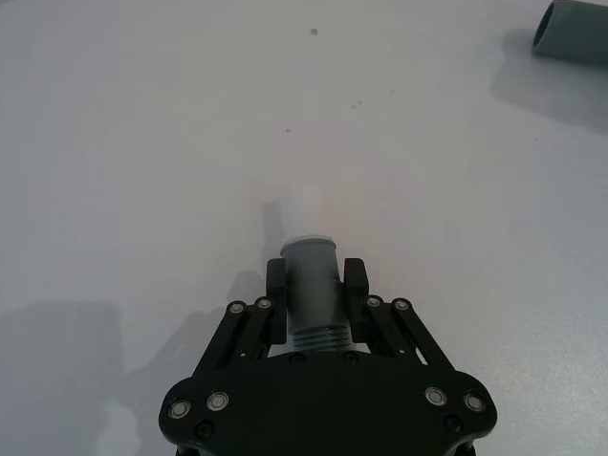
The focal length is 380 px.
* **distance from the surface at (82, 420) to the table near (141, 141):** 157 millimeters.
* **est. distance the surface at (511, 137) to the surface at (589, 358):** 139 millimeters.
* **distance camera to the surface at (402, 146):** 243 millimeters.
* **the surface at (590, 387) depth value:** 186 millimeters.
* **camera range to the table near (141, 141):** 236 millimeters.
* **additional distance the surface at (366, 110) beyond the surface at (589, 358):** 64 millimeters.
